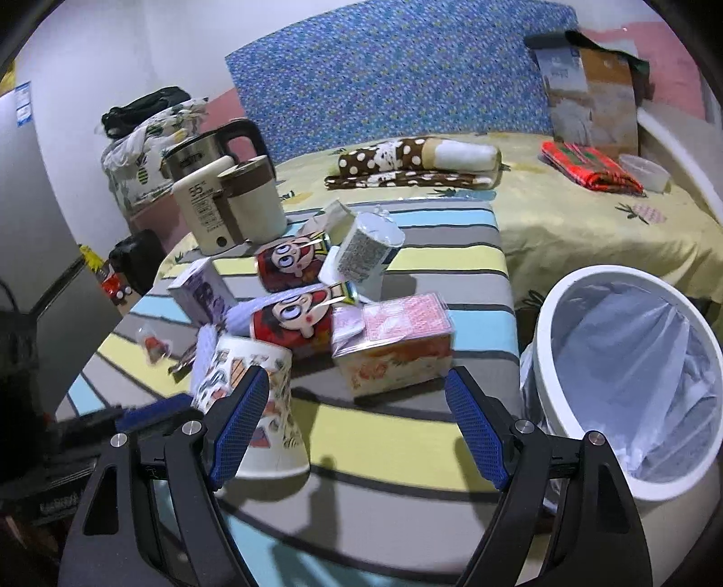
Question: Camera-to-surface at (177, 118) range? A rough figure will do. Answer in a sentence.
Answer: The distance from the camera to the surface at (177, 118) is 0.84 m.

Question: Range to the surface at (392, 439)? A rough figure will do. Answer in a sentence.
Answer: Along the camera's viewing axis, the surface at (392, 439) is 0.16 m out.

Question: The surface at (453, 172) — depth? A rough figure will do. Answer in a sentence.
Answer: The surface at (453, 172) has a depth from the camera of 0.64 m.

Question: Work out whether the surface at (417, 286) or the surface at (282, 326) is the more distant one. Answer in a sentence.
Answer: Between the surface at (417, 286) and the surface at (282, 326), the object deeper in the scene is the surface at (417, 286).

